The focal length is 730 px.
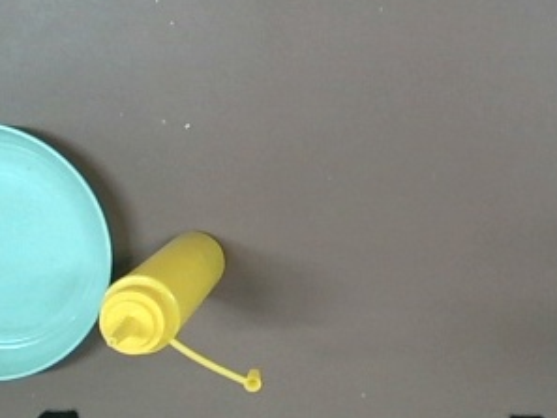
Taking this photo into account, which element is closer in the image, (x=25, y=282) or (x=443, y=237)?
(x=443, y=237)

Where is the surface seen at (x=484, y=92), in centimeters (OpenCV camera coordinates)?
(15.2, -8.6, 52.2)

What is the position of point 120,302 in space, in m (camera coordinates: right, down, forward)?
(-0.088, 0.052, 0.422)

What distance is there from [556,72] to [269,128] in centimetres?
21.7

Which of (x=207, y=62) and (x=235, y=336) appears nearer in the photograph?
(x=207, y=62)

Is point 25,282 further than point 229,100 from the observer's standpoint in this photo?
Yes

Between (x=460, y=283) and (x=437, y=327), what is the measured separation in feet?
0.12

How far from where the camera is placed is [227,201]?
1.837 ft

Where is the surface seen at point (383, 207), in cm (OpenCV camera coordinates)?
(8.0, -0.2, 54.5)

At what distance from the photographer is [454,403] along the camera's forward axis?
0.57 m

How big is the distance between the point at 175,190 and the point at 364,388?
0.21 m

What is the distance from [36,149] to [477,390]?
382 millimetres

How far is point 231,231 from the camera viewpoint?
0.56 m

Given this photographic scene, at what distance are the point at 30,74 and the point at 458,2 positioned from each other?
0.32 metres

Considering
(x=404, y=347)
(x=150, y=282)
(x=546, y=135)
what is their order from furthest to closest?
1. (x=404, y=347)
2. (x=546, y=135)
3. (x=150, y=282)

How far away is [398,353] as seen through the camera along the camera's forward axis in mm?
565

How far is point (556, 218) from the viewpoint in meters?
0.53

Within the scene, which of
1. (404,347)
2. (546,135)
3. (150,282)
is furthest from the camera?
(404,347)

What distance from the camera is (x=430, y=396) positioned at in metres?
0.57

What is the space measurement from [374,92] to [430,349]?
20.3 cm

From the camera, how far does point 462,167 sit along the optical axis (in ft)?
1.75

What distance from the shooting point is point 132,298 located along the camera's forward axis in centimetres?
42.2

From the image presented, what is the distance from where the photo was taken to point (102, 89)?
55.7cm
